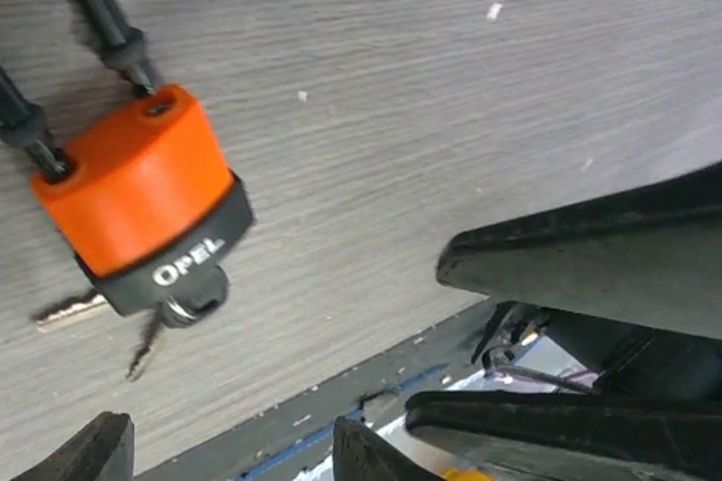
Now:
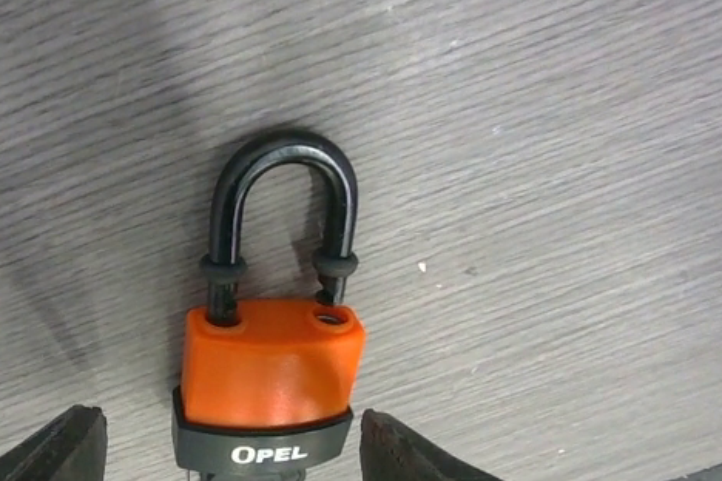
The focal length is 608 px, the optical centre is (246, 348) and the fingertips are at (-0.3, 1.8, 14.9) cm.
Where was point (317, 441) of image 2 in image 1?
[222, 224]
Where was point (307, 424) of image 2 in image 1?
[203, 214]
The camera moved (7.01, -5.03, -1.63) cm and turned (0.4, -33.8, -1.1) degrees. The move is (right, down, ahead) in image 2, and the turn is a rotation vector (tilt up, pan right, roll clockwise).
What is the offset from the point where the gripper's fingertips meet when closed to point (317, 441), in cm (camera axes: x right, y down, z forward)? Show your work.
Match in image 1: (222, 224)
Lens distortion: small
Without the rotation = (222, 224) rotated by (-0.4, 33.8, 1.1) degrees = (622, 211)
Parallax in x = 622 − 317 = 305 px
Pixels from centre = 622 − 246 = 376 px
Depth = (focal length × move right − pixels from centre × move ahead) / parallax = (608 × 7.01 − 376 × (-1.63)) / 305 = (4262.08 − (-612.88)) / 305 = 4874.96 / 305 = 16.0 cm
Right of the camera = (x − centre x) × depth / focal length = (317 − 246) × 16.0 / 608 = 1.9 cm
Down from the camera = (y − centre y) × depth / focal length = (441 − 348) × 16.0 / 608 = 2.4 cm
Offset = (right, down, depth) − fingertips = (1.9, 2.4, 16.0) − (-0.3, 1.8, 14.9) = (2.2, 0.6, 1.1) cm
Is that point where the fingertips would close? maybe
